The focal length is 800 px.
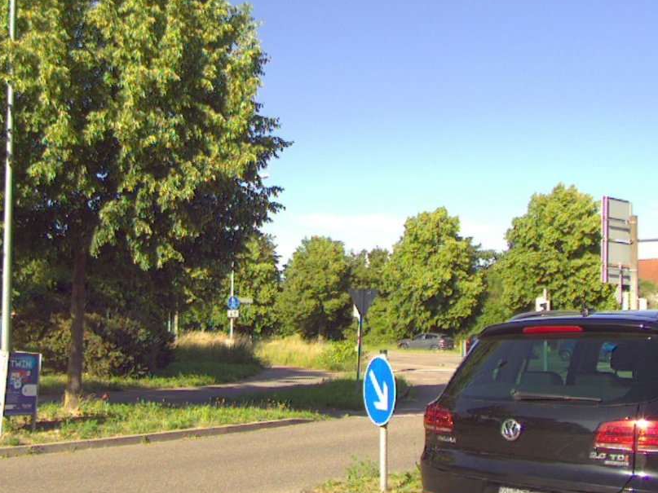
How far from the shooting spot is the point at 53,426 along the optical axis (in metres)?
11.1

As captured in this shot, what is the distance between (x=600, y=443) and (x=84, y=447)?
762 centimetres

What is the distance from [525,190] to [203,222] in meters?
57.6

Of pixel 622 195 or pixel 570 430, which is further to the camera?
pixel 622 195

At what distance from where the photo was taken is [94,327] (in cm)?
2087

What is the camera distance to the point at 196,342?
33764mm

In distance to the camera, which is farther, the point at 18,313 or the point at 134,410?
the point at 18,313

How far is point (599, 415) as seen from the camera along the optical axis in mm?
4317

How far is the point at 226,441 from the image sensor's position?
11446mm

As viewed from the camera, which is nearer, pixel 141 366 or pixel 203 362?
pixel 141 366

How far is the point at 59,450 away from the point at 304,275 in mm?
69769

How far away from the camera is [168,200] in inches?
465

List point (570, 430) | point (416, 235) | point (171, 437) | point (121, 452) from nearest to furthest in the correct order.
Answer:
point (570, 430) < point (121, 452) < point (171, 437) < point (416, 235)

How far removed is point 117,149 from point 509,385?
834 cm

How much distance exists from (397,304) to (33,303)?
53.0 meters

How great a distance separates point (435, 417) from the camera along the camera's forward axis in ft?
16.7

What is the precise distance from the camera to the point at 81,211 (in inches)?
518

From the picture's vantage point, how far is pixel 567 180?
222 feet

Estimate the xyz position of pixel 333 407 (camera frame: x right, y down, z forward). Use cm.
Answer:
(8, 340, 1787)

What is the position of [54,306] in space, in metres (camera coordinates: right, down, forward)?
(-7.43, 1.52, 20.95)

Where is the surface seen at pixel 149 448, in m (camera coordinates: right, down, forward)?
(-2.32, 2.54, 10.15)

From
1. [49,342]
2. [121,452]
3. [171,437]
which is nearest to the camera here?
[121,452]

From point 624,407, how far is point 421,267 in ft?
219
